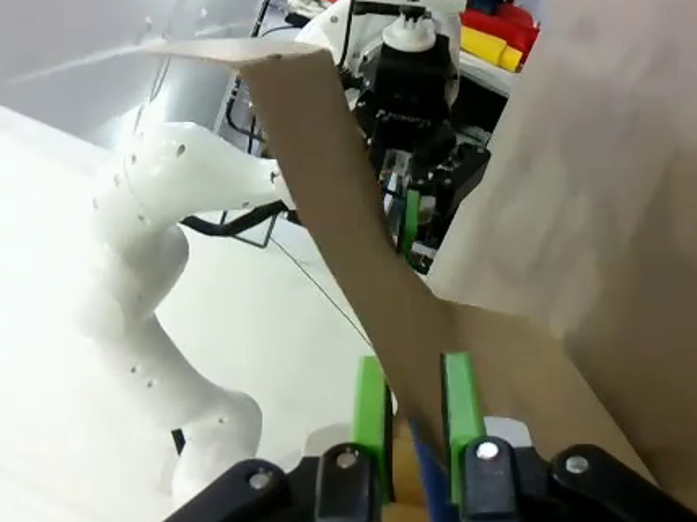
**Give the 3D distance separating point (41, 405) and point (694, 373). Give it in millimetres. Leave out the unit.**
1698

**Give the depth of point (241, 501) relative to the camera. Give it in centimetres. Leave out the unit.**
11.0

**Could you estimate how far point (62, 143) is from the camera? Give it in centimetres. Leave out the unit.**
200.9

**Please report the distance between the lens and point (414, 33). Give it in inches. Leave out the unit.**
15.7

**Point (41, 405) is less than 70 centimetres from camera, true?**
nope

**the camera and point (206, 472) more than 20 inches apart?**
yep

